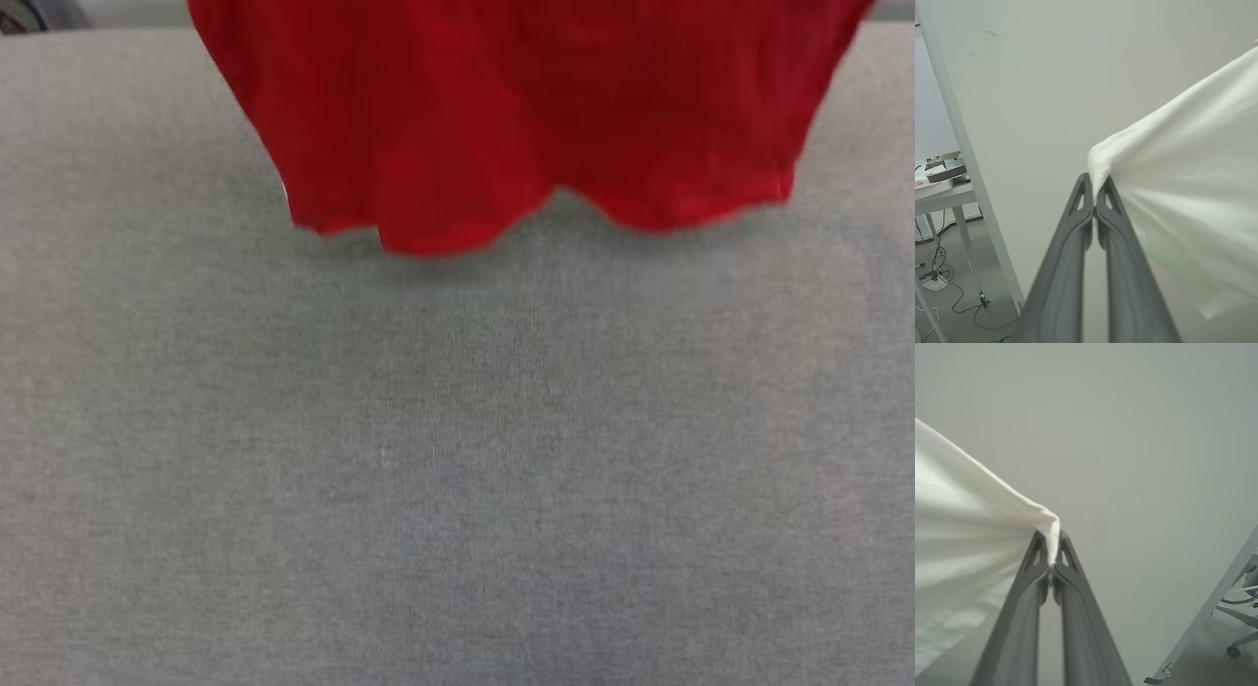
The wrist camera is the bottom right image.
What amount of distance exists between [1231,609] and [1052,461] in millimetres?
2144

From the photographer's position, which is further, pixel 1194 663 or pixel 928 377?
pixel 1194 663

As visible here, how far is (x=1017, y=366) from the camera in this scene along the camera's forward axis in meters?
0.309

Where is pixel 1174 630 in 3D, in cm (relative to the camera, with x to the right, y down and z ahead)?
(16.9, 23.0, 49.9)

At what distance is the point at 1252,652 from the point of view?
5.467 feet

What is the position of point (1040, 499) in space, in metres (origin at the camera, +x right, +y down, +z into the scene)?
(-0.075, -0.024, 0.381)

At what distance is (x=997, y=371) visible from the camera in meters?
0.310

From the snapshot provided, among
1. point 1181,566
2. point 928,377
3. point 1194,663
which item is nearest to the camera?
point 928,377

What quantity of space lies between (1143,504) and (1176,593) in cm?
18.8

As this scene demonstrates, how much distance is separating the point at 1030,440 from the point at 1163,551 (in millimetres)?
294

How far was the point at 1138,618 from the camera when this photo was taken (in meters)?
0.478

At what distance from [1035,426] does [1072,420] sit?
5.5 centimetres

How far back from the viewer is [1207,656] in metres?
1.484

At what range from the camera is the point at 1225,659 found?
1520 millimetres

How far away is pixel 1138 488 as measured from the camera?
39.5 centimetres

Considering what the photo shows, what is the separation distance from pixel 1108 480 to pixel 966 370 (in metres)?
0.261

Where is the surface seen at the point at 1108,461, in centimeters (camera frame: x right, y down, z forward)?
(3.2, -8.1, 37.3)

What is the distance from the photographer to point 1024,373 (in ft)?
1.028

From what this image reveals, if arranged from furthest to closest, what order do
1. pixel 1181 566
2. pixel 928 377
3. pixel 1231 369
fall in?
pixel 1181 566
pixel 1231 369
pixel 928 377

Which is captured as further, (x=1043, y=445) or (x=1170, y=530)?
(x=1170, y=530)

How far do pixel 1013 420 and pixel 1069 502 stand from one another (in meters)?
0.154

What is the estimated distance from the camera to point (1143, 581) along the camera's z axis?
0.452 metres

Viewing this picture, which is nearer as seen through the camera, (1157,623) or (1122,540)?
(1122,540)
